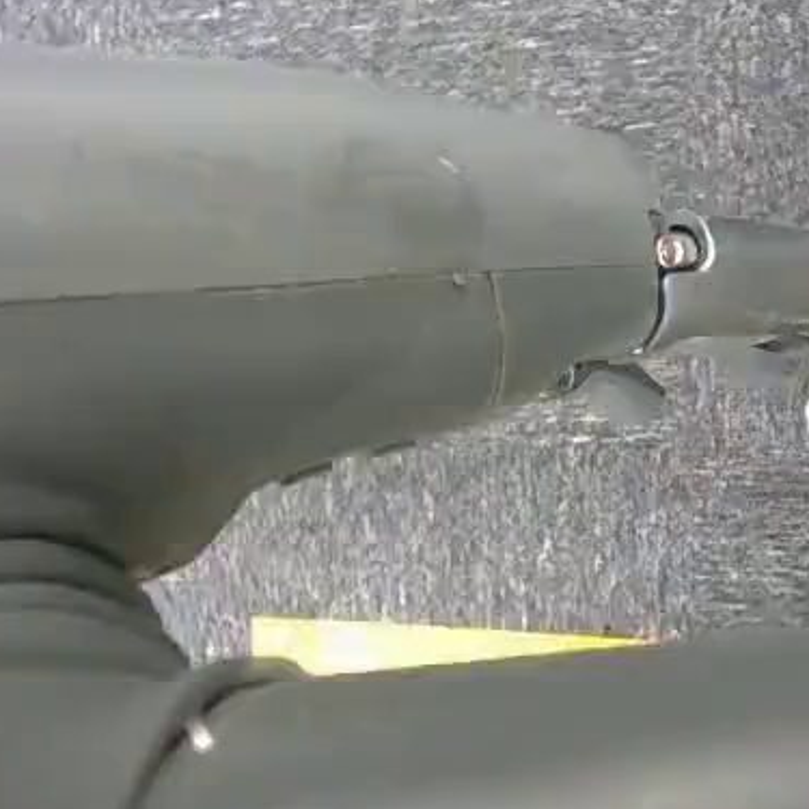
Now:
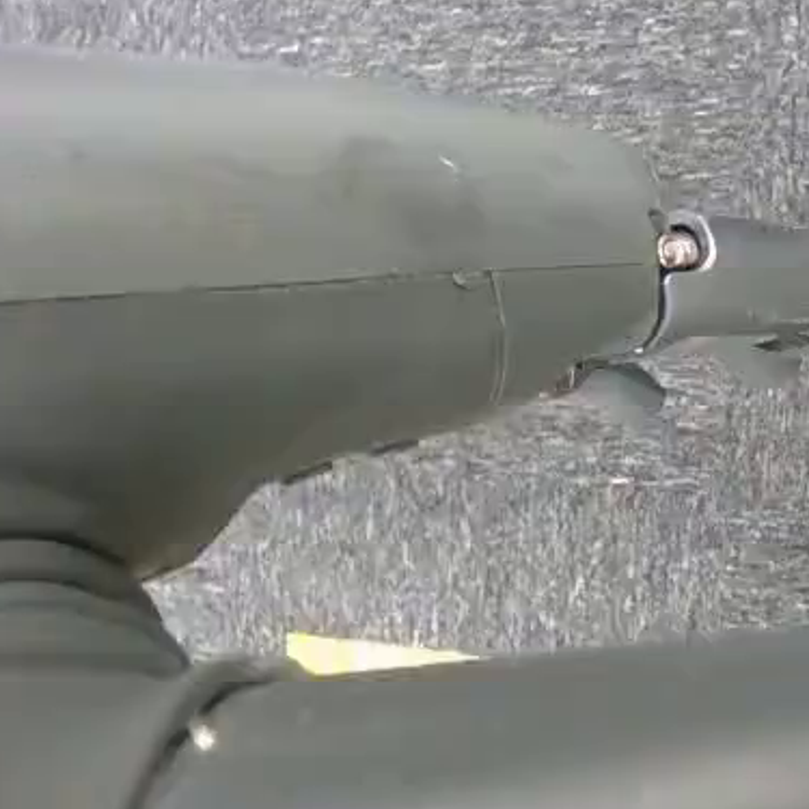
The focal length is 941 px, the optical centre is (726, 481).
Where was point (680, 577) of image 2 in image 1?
[648, 531]
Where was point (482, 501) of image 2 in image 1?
[443, 469]
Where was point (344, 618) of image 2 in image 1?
[308, 597]
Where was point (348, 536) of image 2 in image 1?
[307, 514]
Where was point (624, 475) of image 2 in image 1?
[585, 433]
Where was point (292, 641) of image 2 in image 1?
[257, 625]
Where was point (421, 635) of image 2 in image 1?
[389, 610]
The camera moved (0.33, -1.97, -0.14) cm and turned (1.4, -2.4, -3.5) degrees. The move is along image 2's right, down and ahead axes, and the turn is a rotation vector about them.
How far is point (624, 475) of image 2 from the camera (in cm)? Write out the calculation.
Same point in image 1: (585, 433)
Lens distortion: small
With the camera's turn undone = (585, 433) rotated by (-1.4, 2.4, 3.5) degrees = (628, 449)
Disparity in y = 449 - 475 = -26 px
Pixels from centre = 449 - 481 = -32 px
Depth = (focal length * move down - pixels from centre * move ahead) / disparity = (941 * (-1.97) - (-32) * (-0.14)) / (-26) = (-1853.77 - 4.48) / (-26) = -1858.25 / (-26) = 71.5 cm
